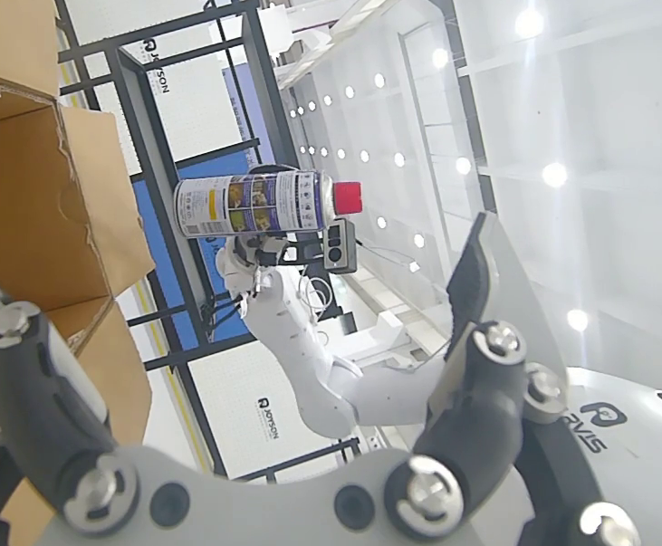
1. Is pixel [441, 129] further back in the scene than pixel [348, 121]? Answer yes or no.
No.
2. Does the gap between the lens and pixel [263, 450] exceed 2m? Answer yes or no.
Yes.
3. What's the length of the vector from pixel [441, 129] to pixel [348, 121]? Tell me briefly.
Straight-line distance, pixel [441, 129] to pixel [348, 121]: 1.9m.
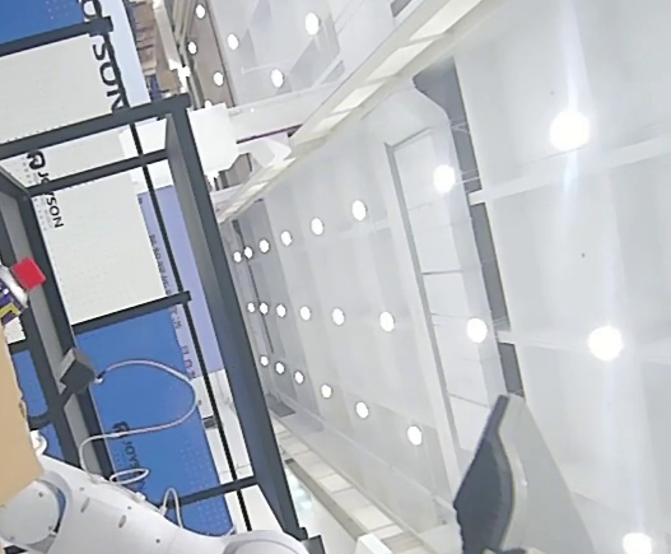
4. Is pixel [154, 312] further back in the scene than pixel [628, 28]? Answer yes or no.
No.
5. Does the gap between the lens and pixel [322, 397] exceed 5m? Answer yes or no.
Yes.
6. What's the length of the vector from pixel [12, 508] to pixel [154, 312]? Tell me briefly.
Straight-line distance, pixel [12, 508] to pixel [154, 312]: 2.5m.
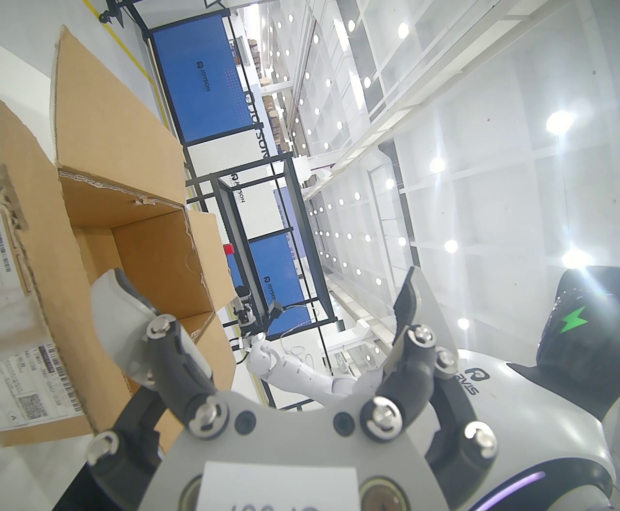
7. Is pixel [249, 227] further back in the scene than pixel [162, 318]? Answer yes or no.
Yes.
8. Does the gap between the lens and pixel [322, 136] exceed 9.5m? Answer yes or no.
No.
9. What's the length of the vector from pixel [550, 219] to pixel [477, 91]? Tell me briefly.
Straight-line distance, pixel [550, 219] to pixel [477, 91]: 2.1m.
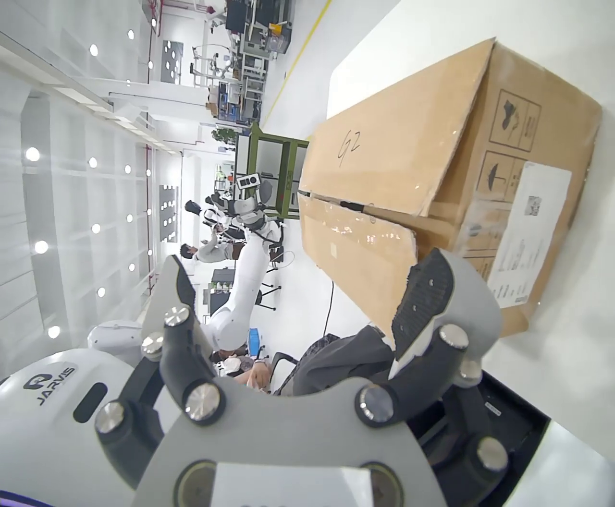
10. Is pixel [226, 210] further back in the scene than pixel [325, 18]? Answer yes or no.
No.
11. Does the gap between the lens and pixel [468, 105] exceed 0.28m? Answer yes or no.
No.
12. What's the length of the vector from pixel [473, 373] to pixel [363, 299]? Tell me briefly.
Straight-line distance, pixel [473, 373] to pixel [363, 299]: 0.2m.
